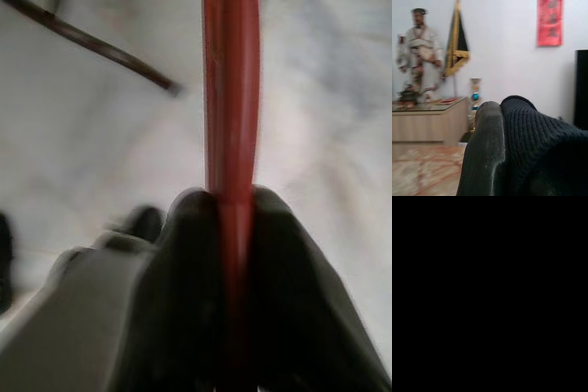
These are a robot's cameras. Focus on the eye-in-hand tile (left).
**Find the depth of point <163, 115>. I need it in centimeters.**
60.4 centimeters

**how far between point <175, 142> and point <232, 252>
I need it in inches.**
21.9 inches

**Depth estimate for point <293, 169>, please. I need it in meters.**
0.632 meters

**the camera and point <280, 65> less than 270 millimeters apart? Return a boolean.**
false

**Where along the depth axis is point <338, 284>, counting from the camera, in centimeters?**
6.3 centimeters

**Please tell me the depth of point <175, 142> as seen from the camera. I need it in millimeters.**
611 millimeters

